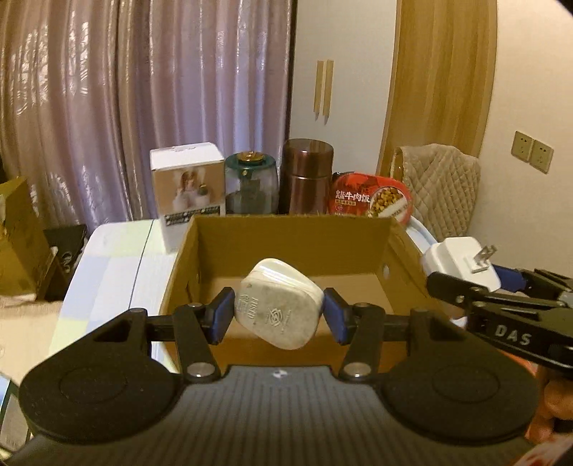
- How far away does the surface at (73, 206) sit from the point where this was shot?
[A] 59.1 cm [B] 260.5 cm [C] 124.1 cm
- C
- Out of the surface at (464, 41) and the surface at (65, 149), which one is the farther away?
[A] the surface at (464, 41) [B] the surface at (65, 149)
- B
- Tell me if the surface at (366, 362) is beyond 10 cm from the camera.
[A] No [B] Yes
- A
- depth of the surface at (277, 54)
[A] 53.9 cm [B] 115.2 cm
- B
- What's the depth to the surface at (501, 318)?
[A] 10.1 cm [B] 3.0 cm [C] 5.5 cm [D] 18.5 cm
- A
- Please determine how far apart the surface at (464, 41) and the surface at (501, 318) are.
[A] 53.2 cm [B] 88.0 cm
- B
- What is the depth value of the surface at (238, 144)?
[A] 134.4 cm [B] 204.0 cm
- A
